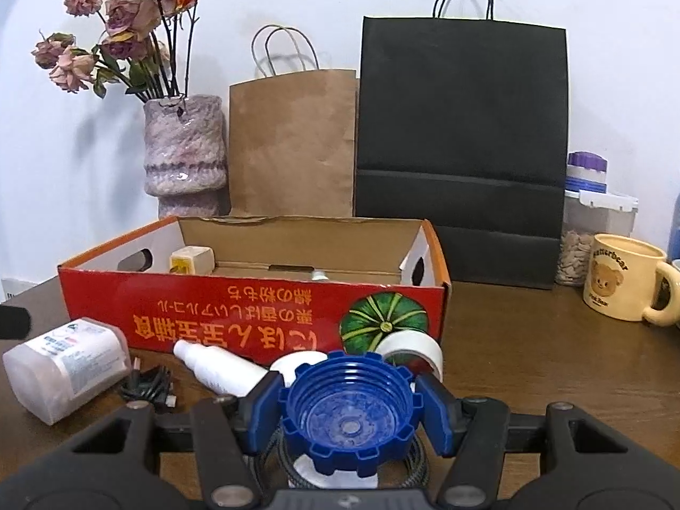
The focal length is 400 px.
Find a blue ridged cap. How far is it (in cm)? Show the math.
Position in the image: (350, 410)
Edges: (281, 409), (420, 417)
Apparent span = sqrt((420 - 281)**2 + (417 - 409)**2) = 139 px
Real span ~ 4.4 cm
Depth = focal length * real span / apparent span = 400 * 4.4 / 139 = 12.7 cm
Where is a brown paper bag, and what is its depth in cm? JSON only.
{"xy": [291, 125], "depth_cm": 51.1}
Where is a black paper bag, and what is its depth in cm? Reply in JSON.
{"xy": [462, 134], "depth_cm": 42.2}
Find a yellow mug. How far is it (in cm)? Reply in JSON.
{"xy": [628, 269], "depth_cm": 34.3}
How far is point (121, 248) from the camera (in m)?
0.373
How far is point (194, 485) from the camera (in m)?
0.172
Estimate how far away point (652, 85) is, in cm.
41.6
